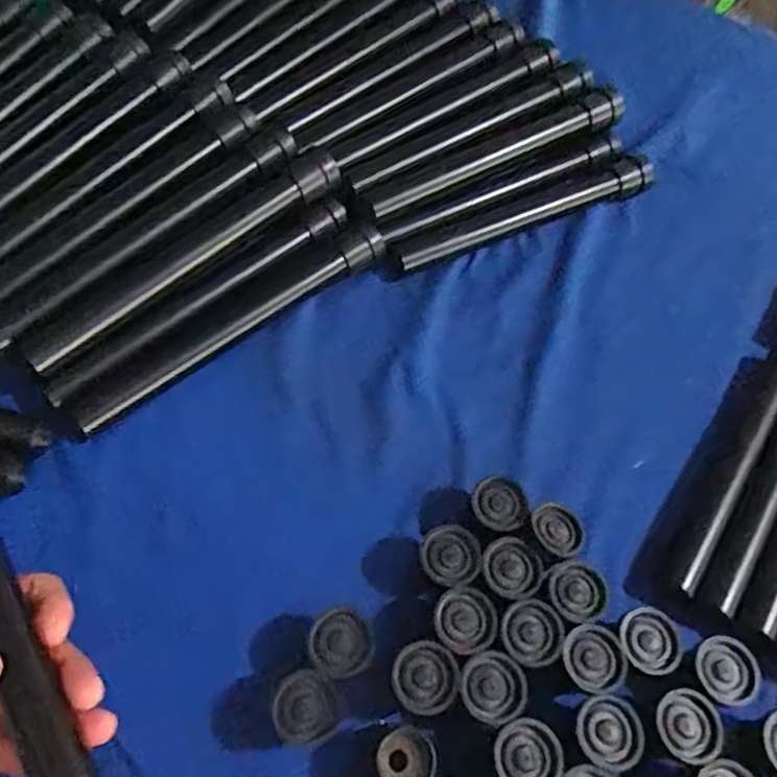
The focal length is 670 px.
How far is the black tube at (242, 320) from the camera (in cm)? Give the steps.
Edges: (73, 414), (376, 231)
Physical span ≈ 24.4 cm
Apparent span = √((376 - 73)² + (414 - 231)²) = 354 px
Distance from the camera = focal length × physical span / apparent span = 670 × 24.4 / 354 = 46.2 cm
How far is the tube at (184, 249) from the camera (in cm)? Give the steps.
Edges: (28, 356), (334, 161)
Physical span ≈ 24.7 cm
Apparent span = √((334 - 28)² + (356 - 161)²) = 363 px
Distance from the camera = focal length × physical span / apparent span = 670 × 24.7 / 363 = 45.6 cm
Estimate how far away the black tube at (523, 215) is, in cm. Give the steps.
Edges: (399, 263), (652, 165)
Physical span ≈ 22.1 cm
Apparent span = √((652 - 399)² + (263 - 165)²) = 271 px
Distance from the camera = focal length × physical span / apparent span = 670 × 22.1 / 271 = 54.6 cm
